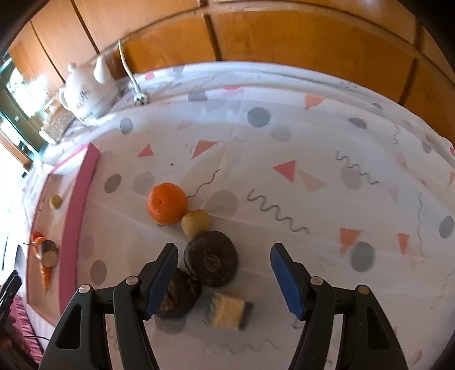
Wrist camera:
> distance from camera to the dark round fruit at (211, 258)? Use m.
0.125
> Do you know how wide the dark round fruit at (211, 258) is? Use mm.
44
